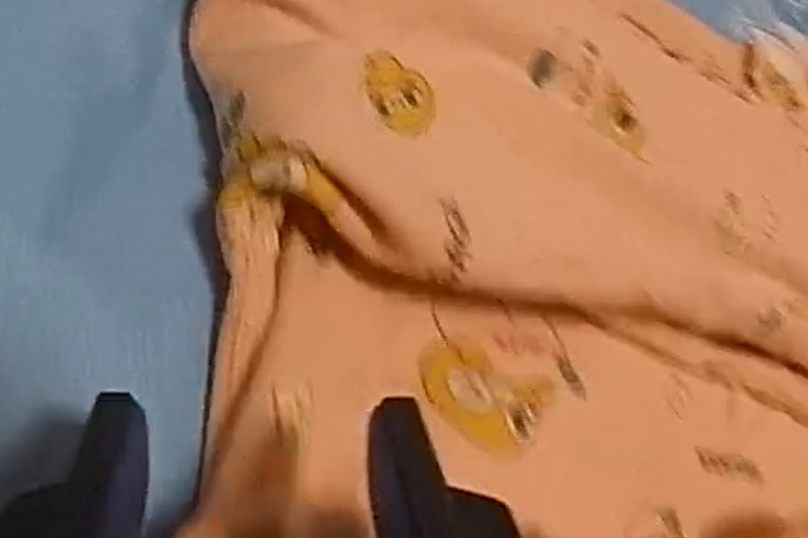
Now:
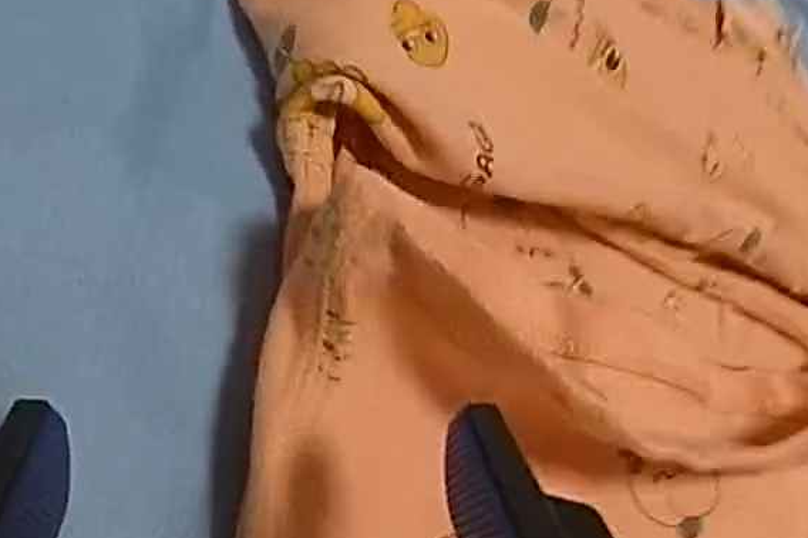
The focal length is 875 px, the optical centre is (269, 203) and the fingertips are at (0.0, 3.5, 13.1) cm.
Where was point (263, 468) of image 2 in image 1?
out of view
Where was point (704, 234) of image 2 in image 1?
[714, 315]
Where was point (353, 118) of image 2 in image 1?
[303, 204]
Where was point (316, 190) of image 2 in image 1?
[255, 285]
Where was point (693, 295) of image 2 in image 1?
[700, 382]
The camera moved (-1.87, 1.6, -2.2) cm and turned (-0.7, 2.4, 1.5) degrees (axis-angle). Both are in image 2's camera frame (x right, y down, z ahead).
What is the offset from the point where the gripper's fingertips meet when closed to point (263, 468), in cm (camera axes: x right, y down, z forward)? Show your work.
Match in image 1: out of view, so can't triangulate
Depth: about 14.7 cm
Right of the camera = (x - centre x) * depth / focal length = (263 - 269) * 14.7 / 875 = -0.1 cm
Down from the camera = (y - centre y) * depth / focal length = (468 - 203) * 14.7 / 875 = 4.5 cm
Offset = (right, down, depth) - fingertips = (-0.1, 4.5, 14.7) - (0.0, 3.5, 13.1) = (-0.1, 1.0, 1.6) cm
Between the fingers? maybe
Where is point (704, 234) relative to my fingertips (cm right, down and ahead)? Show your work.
Match in image 1: (714, 315)
Lens distortion: too large to triangulate
Depth: about 24.4 cm
Right of the camera: about 13.3 cm
Down from the camera: about 0.9 cm
Offset = (right, down, depth) - fingertips = (13.3, 0.9, 24.4) - (0.0, 3.5, 13.1) = (13.3, -2.6, 11.3) cm
Between the fingers? no
